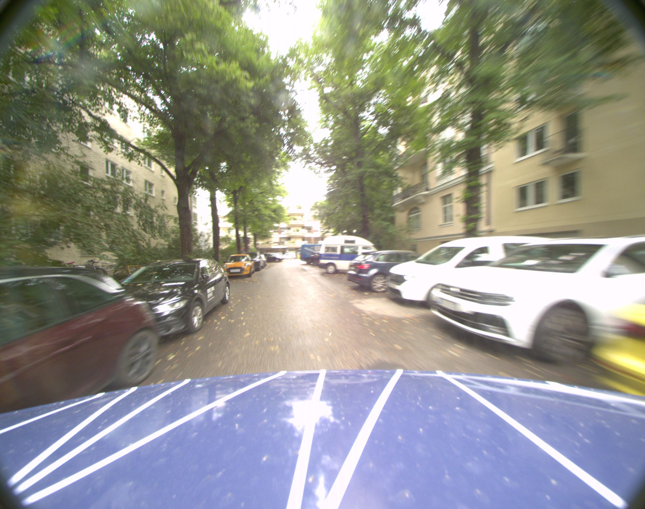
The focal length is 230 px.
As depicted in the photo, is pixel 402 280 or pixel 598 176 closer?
pixel 402 280

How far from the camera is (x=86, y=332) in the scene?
85.7 inches

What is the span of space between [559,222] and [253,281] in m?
15.6

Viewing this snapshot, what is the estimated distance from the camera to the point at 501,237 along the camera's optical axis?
13.9m

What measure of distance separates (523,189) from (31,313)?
779 inches

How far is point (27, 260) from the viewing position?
5350 mm

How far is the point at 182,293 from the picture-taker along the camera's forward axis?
476 centimetres

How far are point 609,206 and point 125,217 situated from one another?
1794cm

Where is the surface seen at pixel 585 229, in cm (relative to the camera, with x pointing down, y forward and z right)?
(-122, 1002, 1157)

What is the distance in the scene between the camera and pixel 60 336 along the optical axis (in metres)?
2.00

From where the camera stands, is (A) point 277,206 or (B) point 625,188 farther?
(A) point 277,206

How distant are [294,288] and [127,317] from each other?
7.12 metres

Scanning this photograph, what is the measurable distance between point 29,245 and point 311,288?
7.98m

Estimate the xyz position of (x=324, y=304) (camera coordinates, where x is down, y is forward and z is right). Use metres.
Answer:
(1.46, 7.01, 0.02)

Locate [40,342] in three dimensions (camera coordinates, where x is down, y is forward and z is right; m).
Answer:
(0.68, 1.80, -2.25)

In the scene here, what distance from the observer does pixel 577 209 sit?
10.3m

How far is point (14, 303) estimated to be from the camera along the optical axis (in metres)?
1.77

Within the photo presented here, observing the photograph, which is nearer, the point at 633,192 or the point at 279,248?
the point at 633,192

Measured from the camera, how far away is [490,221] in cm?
1461

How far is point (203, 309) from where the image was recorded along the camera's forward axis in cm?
493

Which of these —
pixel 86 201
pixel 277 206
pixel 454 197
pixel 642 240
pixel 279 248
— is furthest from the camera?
pixel 279 248

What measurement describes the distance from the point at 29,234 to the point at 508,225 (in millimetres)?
19846

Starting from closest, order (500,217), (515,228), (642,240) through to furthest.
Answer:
(642,240) < (515,228) < (500,217)
